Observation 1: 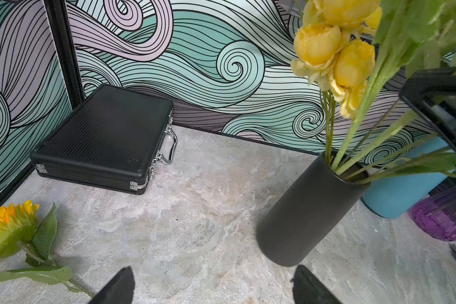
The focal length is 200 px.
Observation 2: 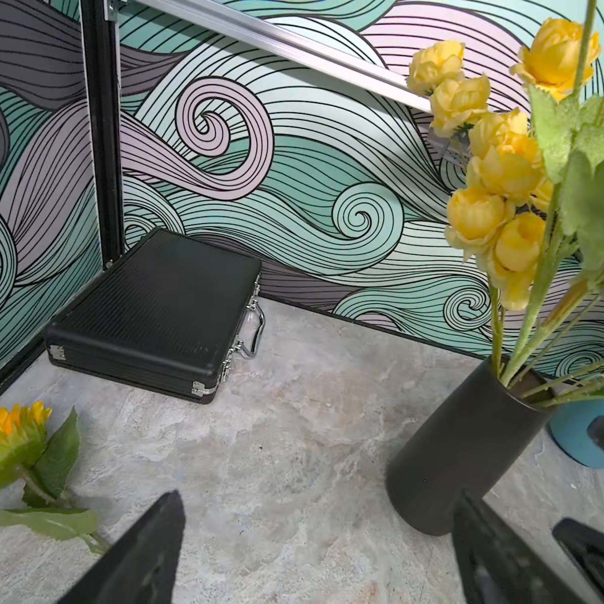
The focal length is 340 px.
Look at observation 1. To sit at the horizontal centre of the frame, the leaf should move right.
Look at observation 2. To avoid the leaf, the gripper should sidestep right.
